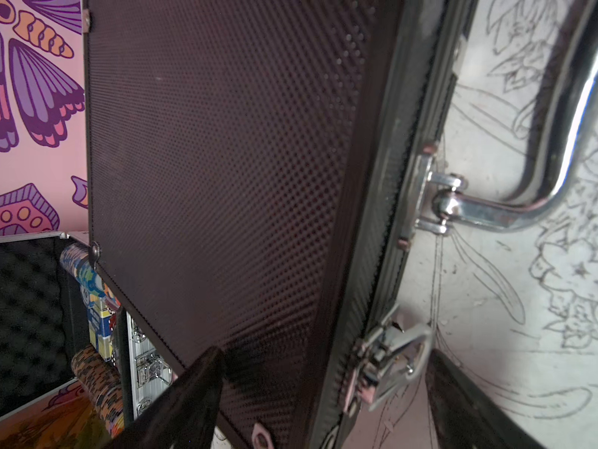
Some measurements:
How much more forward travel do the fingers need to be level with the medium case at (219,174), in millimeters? Roughly 25 millimeters ahead of the tips.
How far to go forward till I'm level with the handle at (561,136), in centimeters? The handle at (561,136): 2.0 centimeters.
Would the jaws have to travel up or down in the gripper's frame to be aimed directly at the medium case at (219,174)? Move up.
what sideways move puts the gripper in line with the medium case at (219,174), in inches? Something like 1.5 inches to the left.
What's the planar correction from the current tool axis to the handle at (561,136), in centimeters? It's 7.5 centimeters to the right and 7.4 centimeters up in the gripper's frame.
